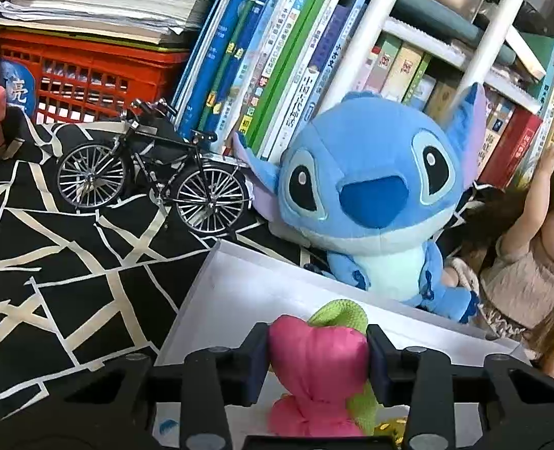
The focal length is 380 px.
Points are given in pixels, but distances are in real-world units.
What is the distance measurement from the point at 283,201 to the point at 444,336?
0.18 m

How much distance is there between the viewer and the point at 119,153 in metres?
0.30

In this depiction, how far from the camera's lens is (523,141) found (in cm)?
33.6

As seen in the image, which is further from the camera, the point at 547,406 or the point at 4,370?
the point at 4,370

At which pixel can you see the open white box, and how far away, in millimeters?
(241, 287), 283 millimeters

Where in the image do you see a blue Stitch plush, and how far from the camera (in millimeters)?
(363, 206), 254 millimeters

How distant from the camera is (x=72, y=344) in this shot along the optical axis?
0.642ft

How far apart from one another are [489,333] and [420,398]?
0.30 metres

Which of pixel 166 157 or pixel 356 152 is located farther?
pixel 166 157

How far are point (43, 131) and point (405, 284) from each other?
35.8cm

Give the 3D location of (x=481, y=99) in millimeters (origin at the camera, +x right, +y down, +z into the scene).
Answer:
(181, -116, 295)

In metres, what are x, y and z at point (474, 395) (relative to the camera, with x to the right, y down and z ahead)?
(0.051, 0.044, 0.082)

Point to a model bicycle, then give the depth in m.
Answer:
(154, 175), 0.325 m

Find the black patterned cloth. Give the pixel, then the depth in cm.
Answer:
(16, 267), 22.1 cm

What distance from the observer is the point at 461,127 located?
11.76 inches

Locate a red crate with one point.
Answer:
[82, 73]

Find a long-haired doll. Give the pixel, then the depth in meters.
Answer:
(552, 267), 0.300 meters

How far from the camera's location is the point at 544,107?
1.181 ft

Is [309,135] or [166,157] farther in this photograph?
[166,157]

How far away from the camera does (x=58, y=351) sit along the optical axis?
187mm

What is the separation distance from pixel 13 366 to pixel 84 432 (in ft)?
0.52

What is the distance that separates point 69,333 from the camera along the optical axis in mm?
200

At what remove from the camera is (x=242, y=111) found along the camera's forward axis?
0.35 metres
